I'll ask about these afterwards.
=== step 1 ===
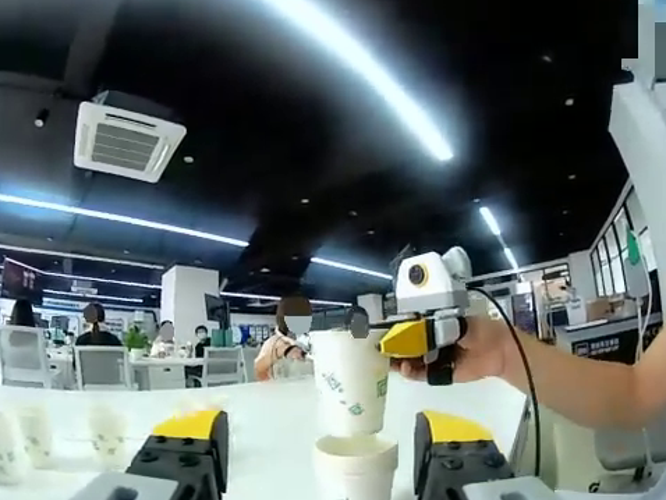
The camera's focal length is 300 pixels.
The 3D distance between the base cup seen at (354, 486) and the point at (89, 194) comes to 12.8 feet.
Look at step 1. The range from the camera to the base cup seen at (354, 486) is 0.6 feet.
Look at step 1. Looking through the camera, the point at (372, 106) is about 7.3 feet away.
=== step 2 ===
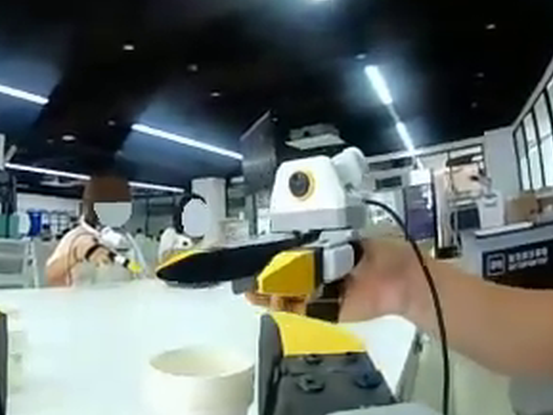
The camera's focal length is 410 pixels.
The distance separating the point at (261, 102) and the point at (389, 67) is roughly 5.5 feet.
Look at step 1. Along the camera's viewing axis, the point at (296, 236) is 15.0 feet out.
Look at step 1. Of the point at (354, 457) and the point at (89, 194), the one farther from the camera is the point at (89, 194).
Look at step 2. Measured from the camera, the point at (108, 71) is 11.6 feet away.
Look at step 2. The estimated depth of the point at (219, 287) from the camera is 4.8 feet.
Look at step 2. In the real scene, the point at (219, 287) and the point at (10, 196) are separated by 10.7 feet, point to point.
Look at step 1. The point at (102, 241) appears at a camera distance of 12.9 feet.
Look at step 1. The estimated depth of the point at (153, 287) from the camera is 19.7 feet.
